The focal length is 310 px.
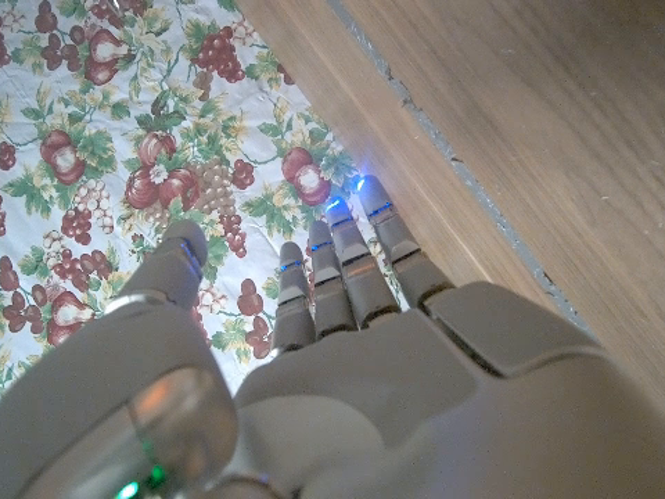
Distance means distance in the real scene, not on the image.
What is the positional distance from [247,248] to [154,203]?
17.4 cm

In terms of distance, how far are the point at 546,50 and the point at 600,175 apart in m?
0.061

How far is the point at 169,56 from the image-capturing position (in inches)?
20.92

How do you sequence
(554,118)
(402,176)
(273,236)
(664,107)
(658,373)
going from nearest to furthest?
1. (664,107)
2. (554,118)
3. (658,373)
4. (402,176)
5. (273,236)

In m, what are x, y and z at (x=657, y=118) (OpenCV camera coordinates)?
(0.120, -0.044, 0.119)

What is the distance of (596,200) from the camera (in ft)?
0.538

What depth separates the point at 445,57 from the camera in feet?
0.631

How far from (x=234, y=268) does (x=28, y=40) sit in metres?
0.528

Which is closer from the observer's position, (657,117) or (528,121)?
(657,117)

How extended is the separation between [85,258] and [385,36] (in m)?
0.557

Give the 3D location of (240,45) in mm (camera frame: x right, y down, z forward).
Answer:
(-158, -319, 531)

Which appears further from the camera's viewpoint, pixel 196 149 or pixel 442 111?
pixel 196 149

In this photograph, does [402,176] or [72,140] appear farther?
[72,140]

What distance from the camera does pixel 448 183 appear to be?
0.290 metres

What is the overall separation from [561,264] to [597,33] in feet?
0.476

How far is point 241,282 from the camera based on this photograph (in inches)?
19.83

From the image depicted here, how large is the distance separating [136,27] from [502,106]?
629 mm

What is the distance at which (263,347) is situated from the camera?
0.496 metres

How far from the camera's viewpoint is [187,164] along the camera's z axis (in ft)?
1.701

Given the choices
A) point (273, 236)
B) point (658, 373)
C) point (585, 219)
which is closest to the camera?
point (585, 219)

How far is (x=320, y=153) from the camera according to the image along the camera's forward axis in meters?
0.519

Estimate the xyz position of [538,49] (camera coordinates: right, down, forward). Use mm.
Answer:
(90, -81, 141)

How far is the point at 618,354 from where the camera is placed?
0.760ft
